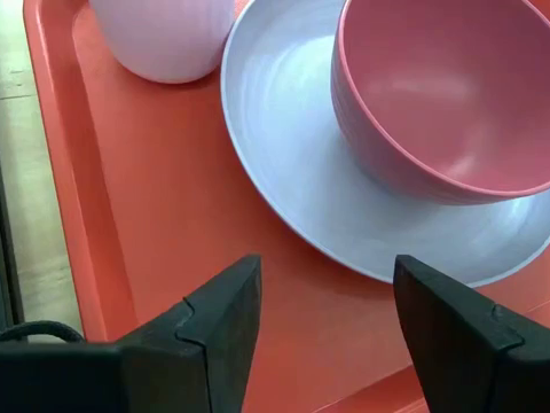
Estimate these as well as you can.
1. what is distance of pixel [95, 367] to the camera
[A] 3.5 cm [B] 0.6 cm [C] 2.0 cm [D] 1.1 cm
A
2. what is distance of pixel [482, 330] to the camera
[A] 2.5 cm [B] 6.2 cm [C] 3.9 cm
B
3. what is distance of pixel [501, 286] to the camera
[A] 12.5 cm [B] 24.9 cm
B
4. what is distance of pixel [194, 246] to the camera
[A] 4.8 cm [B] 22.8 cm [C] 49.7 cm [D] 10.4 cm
B
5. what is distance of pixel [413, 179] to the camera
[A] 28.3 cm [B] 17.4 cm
B
